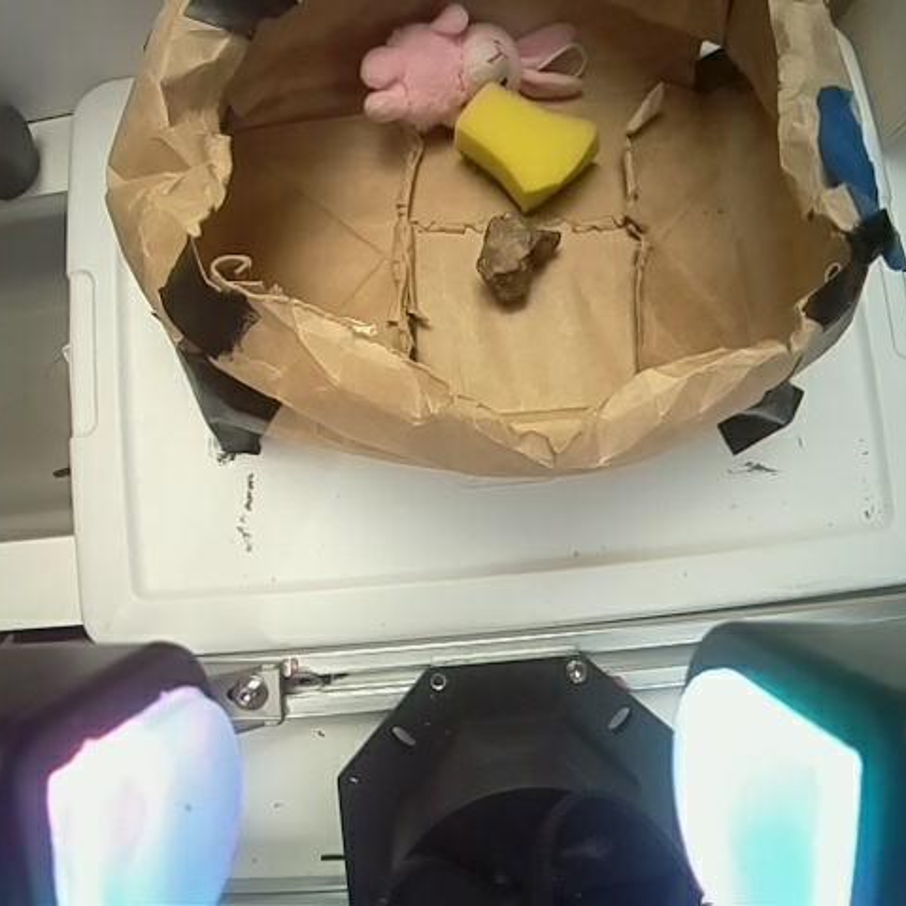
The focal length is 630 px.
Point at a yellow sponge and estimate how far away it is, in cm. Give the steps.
Pixel: (533, 150)
Opposite edges: (478, 93), (571, 178)
Apparent span = sqrt((571 - 478)**2 + (178 - 93)**2) = 126 px
True span ~ 5.4 cm
Depth = focal length * true span / apparent span = 630 * 5.4 / 126 = 27.0 cm
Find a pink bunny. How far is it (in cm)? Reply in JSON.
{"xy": [429, 70], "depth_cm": 26.0}
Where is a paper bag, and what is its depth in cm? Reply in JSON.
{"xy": [299, 234], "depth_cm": 29.0}
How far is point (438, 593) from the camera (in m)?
0.276
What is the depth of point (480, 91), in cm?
26.1
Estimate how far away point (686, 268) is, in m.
0.281
